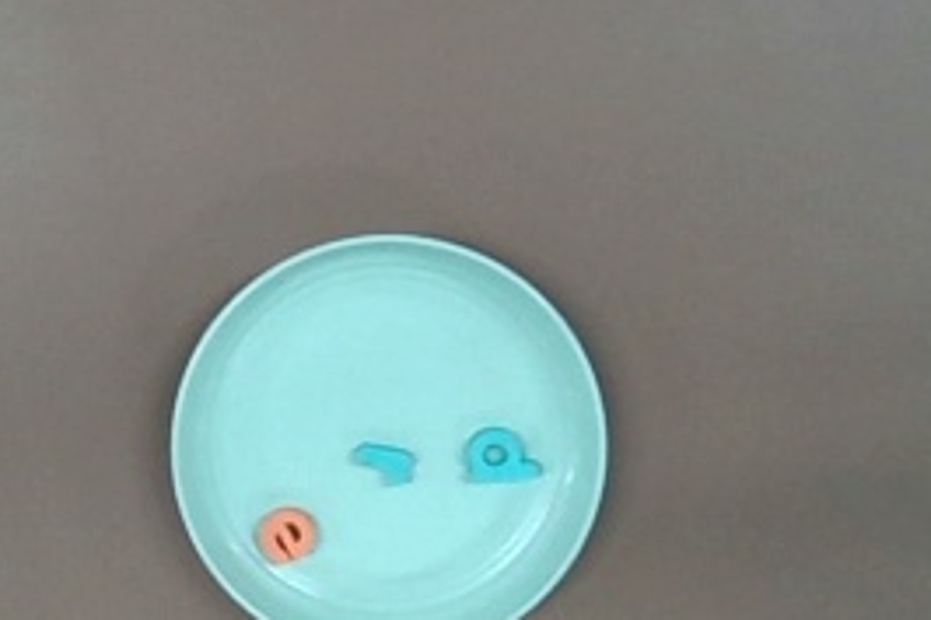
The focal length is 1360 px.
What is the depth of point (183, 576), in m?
0.654
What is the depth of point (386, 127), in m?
0.623
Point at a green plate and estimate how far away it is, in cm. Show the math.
Location: (393, 390)
Edge pixels: (173, 448), (603, 448)
Size in pixels = 603 - 173 = 430 px
Actual size ≈ 19.8 cm
Depth = focal length × actual size / size in pixels = 1360 × 19.8 / 430 = 62.6 cm
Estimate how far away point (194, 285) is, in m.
0.636
